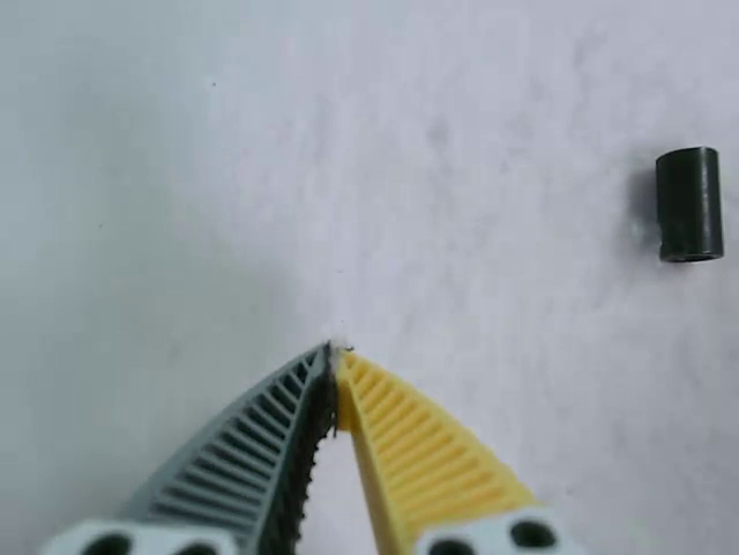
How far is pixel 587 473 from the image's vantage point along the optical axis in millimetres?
165

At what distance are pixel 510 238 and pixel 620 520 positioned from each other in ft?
0.311

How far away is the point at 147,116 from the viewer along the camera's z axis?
0.642 feet

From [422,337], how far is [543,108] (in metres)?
0.089

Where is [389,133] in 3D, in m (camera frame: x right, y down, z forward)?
(0.006, -0.051, 0.186)

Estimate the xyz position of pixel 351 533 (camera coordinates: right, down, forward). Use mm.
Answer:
(-6, 83, 169)

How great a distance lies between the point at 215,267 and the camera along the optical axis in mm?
186

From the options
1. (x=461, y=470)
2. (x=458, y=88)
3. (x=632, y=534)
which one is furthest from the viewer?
(x=458, y=88)

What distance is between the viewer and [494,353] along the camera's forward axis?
0.173m

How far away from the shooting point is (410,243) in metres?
0.180

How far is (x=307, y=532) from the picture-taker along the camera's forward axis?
171mm

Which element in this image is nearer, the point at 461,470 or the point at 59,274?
the point at 461,470

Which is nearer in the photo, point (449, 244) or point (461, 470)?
point (461, 470)

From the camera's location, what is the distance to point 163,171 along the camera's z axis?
0.631 feet

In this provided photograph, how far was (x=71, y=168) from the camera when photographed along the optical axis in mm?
196

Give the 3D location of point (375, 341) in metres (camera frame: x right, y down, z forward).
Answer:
(0.001, 0.022, 0.177)

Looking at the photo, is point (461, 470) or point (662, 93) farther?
point (662, 93)

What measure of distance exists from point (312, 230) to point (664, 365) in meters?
0.124

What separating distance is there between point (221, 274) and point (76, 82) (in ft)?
0.315

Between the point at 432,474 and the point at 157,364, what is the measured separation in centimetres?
12.7

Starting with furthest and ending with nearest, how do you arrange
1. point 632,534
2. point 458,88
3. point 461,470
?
point 458,88
point 632,534
point 461,470

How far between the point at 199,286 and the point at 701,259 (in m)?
0.168

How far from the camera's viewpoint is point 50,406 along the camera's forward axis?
0.185 m
